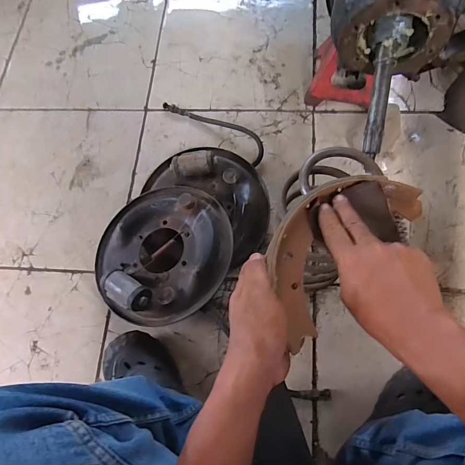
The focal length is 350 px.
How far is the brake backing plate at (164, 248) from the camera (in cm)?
65.9
